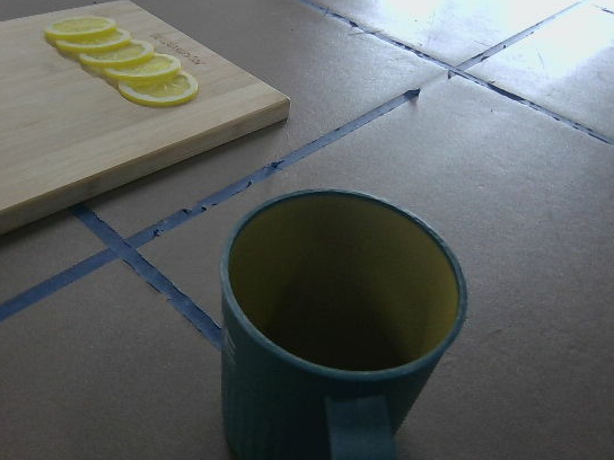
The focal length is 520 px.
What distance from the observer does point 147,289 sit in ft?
0.913

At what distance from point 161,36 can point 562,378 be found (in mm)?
415

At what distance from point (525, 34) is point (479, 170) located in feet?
1.120

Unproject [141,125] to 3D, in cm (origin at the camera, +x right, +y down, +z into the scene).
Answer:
(-11.5, -7.3, 36.2)

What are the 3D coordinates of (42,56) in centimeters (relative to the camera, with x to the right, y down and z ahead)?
(-21.1, -13.8, 41.4)

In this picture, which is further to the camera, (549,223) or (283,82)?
(283,82)

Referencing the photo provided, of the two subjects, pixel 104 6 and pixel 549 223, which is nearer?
pixel 549 223

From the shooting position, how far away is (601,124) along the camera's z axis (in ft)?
1.623

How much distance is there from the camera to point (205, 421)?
9.03 inches

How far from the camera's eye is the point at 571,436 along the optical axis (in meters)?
0.248

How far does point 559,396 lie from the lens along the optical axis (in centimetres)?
26.4

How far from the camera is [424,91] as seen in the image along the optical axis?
495 mm

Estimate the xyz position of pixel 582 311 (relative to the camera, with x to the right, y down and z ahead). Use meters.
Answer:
(0.162, 0.048, 0.310)

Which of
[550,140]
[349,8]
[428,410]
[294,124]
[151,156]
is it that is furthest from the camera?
[349,8]

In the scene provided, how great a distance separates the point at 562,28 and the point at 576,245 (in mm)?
453

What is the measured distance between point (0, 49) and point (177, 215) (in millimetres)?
232

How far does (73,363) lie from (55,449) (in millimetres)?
40

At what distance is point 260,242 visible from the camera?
200mm

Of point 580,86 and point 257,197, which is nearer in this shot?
point 257,197

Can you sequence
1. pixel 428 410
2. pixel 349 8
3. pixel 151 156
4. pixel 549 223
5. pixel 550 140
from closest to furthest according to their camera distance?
pixel 428 410 → pixel 151 156 → pixel 549 223 → pixel 550 140 → pixel 349 8

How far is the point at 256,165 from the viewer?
373 mm

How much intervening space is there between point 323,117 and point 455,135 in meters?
0.112

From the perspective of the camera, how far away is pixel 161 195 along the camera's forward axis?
1.101 feet
